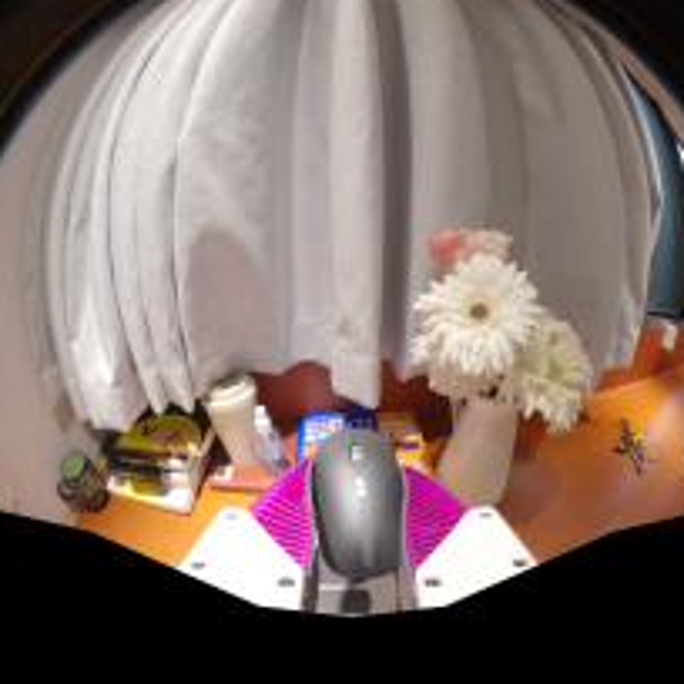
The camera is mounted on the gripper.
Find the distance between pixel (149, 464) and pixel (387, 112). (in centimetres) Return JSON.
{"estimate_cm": 66.5}
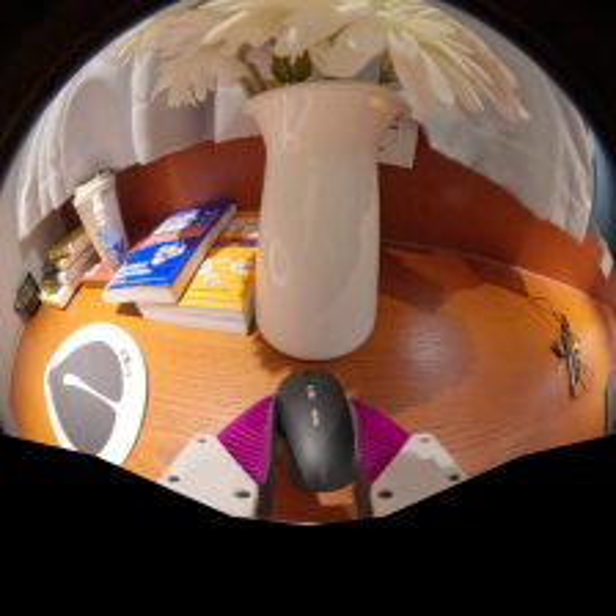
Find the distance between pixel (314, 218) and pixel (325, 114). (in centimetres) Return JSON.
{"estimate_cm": 6.9}
